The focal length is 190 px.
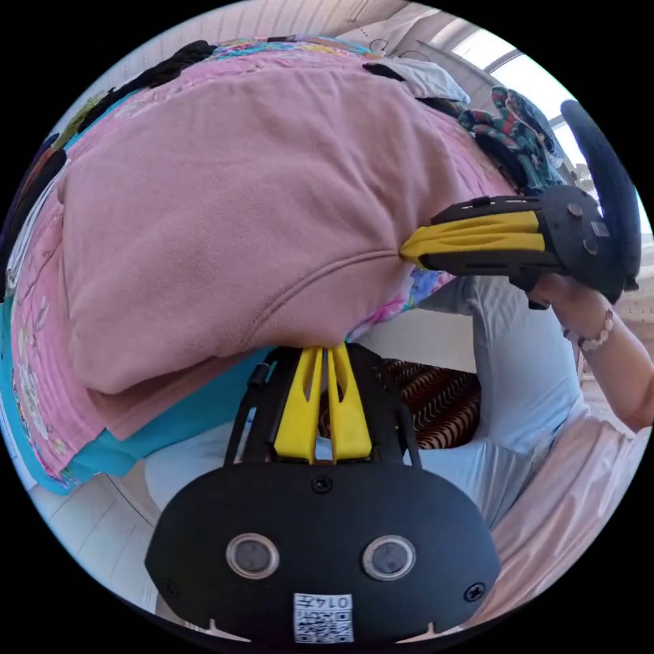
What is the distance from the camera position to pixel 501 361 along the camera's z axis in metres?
0.272
